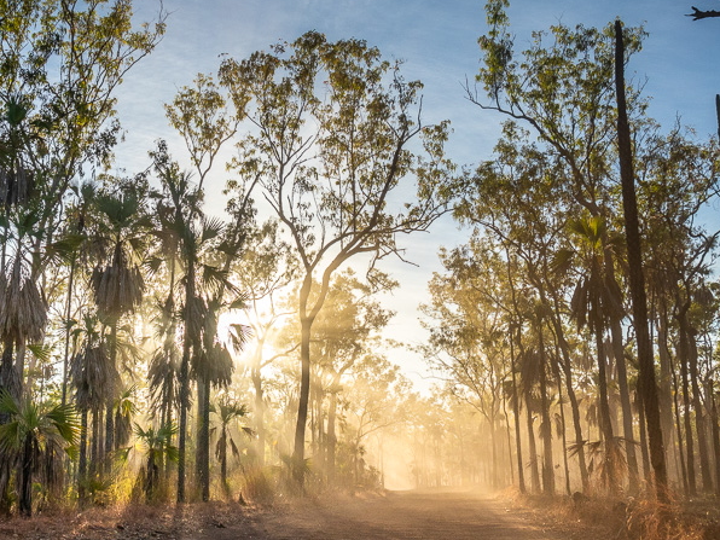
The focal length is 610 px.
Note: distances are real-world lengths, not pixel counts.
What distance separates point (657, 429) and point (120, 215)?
16715 mm

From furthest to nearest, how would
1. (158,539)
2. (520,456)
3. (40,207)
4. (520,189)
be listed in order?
(520,456)
(520,189)
(40,207)
(158,539)

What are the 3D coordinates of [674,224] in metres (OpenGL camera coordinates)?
(11.93, 1.72, -25.44)

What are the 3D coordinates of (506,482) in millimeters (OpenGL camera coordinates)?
(14042, -20876, -61598)

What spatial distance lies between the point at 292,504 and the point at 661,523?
14.0 m

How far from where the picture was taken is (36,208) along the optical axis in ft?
55.5

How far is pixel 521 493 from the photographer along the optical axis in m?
32.3

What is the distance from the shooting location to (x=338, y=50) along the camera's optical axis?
27267 millimetres

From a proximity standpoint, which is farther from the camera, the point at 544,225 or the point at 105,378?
the point at 544,225

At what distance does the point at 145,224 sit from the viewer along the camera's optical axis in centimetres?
2137

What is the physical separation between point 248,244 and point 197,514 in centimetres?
1549

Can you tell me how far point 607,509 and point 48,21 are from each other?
21.1 m

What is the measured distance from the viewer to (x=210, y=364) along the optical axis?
2239 cm

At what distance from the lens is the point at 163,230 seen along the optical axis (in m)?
22.0

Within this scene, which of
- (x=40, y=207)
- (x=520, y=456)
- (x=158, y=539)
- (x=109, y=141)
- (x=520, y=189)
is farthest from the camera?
(x=520, y=456)

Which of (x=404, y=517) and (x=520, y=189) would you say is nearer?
(x=404, y=517)

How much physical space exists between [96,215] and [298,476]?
13.7m

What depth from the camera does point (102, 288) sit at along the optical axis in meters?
20.0

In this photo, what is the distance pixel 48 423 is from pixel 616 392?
4854cm

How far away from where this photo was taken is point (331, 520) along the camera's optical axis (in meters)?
17.9

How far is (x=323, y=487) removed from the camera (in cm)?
3024

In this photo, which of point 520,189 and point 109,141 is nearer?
point 109,141

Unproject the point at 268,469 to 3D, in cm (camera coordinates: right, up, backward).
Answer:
(-388, -838, -2512)
